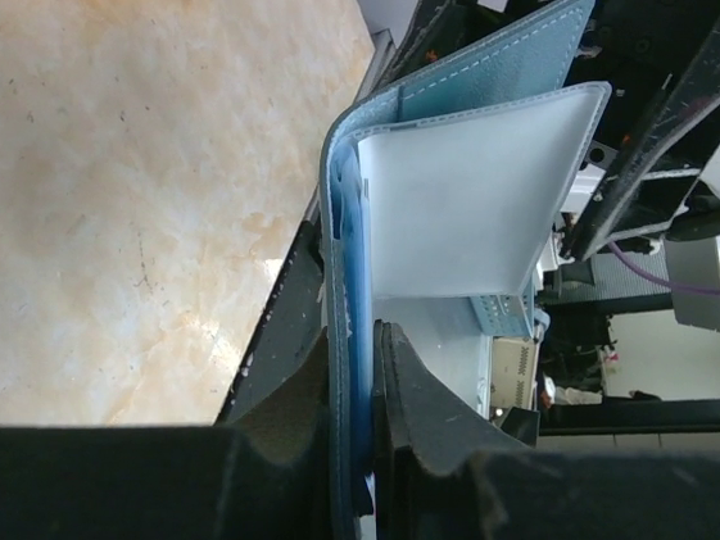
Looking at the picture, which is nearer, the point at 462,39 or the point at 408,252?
the point at 408,252

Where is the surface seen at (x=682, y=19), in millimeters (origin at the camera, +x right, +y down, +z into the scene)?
(118, -91, 198)

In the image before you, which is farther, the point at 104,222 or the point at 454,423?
the point at 104,222

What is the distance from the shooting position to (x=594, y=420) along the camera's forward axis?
4.01m

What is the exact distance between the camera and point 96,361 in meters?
0.26

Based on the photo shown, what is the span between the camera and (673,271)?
3.523ft

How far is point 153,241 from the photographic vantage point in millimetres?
297

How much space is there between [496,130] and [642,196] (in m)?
0.12

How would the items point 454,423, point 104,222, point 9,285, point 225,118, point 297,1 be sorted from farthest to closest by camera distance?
point 297,1
point 225,118
point 104,222
point 9,285
point 454,423

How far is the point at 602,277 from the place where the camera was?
4.12m

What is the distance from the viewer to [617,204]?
173 mm

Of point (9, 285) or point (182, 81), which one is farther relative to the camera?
point (182, 81)

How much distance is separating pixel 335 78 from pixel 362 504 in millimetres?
517

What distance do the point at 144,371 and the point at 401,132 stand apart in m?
0.21

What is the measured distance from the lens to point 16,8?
0.787 ft

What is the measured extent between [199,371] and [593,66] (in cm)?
25.2

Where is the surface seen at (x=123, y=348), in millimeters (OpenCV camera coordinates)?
(-115, 38, 270)

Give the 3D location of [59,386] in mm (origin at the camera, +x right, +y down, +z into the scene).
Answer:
(-128, 50, 236)

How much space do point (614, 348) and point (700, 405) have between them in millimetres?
670

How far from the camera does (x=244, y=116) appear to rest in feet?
1.29

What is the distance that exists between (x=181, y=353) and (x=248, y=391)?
0.202 feet

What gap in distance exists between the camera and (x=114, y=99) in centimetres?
28.6

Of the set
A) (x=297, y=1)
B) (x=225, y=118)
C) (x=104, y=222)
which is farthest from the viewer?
(x=297, y=1)
